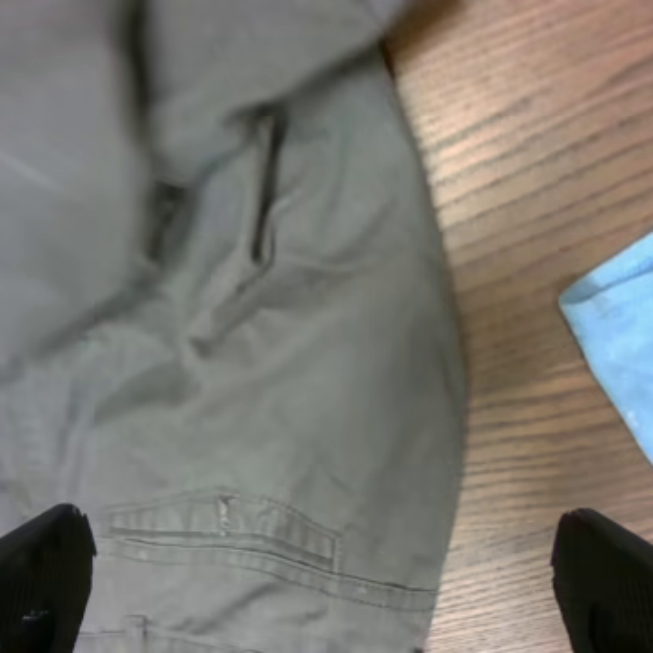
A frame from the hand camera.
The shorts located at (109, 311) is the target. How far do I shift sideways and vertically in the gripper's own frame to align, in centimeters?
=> It's 11.8 centimeters to the left and 5.6 centimeters down.
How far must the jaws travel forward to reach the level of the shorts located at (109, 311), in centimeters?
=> It's 22.4 centimeters.
